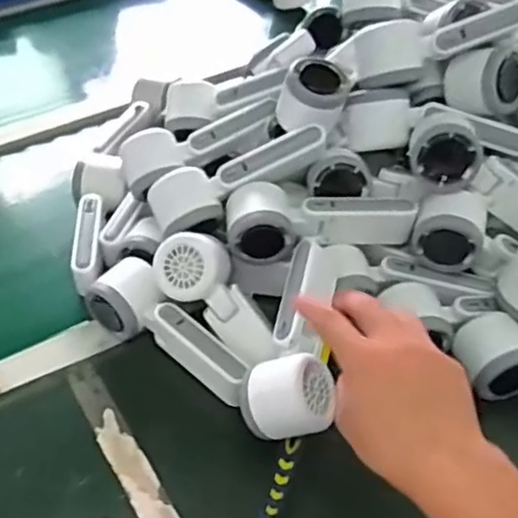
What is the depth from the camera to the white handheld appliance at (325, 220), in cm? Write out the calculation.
Opposite edges: (224, 215), (409, 237)
Actual size across the line of sight ≈ 16.6 cm
Size in pixels = √((409 - 224)² + (237 - 215)²) = 186 px
Focal length ≈ 670 px
Depth = focal length · actual size / size in pixels = 670 · 16.6 / 186 = 59.8 cm
